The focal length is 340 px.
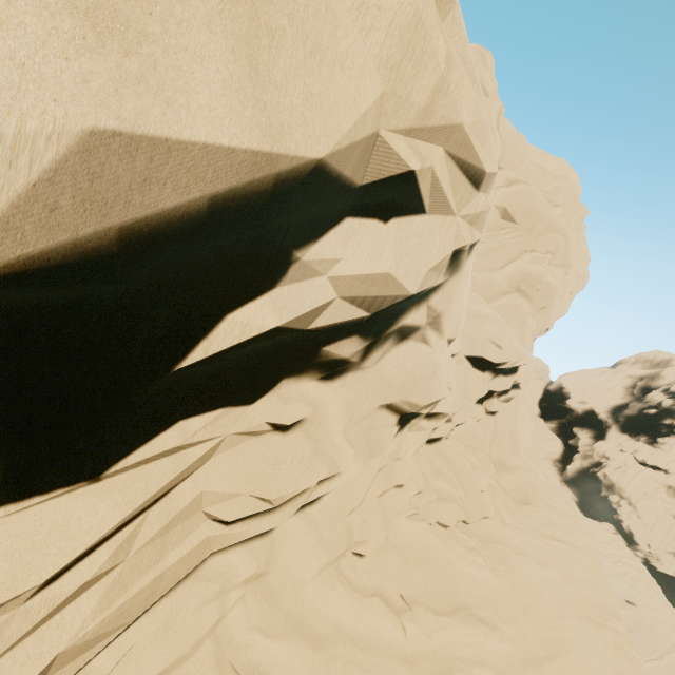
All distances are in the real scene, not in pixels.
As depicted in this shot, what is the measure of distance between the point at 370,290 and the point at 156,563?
445 cm

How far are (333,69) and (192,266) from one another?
1815 mm

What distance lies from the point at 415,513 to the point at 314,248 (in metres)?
11.3

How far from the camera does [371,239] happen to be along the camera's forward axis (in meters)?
4.11

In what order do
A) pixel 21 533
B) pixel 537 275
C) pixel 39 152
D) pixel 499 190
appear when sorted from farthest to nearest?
pixel 499 190 → pixel 537 275 → pixel 21 533 → pixel 39 152

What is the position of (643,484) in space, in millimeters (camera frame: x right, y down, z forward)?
(54327, 26088, 59844)

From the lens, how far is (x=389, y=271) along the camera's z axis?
4.25m

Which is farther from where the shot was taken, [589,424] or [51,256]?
[589,424]

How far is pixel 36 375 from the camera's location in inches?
86.6

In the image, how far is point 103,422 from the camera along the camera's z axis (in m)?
3.11

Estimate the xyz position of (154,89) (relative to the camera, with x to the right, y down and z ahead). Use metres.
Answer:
(-0.80, -1.09, 1.48)

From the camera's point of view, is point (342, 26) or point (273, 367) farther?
point (273, 367)

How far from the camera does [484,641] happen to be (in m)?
10.6

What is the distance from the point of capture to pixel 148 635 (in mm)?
5207

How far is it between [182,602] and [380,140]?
734 cm

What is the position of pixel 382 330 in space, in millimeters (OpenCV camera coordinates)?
(743, -114, 5598)

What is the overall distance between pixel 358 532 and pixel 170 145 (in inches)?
407

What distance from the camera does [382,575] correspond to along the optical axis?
1045cm

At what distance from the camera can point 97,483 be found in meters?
3.44

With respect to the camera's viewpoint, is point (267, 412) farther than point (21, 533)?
Yes

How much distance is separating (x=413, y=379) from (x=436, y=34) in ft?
17.3

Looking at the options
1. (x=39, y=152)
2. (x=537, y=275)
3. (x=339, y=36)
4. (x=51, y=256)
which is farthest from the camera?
(x=537, y=275)

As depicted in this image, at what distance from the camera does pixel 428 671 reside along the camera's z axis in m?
9.83
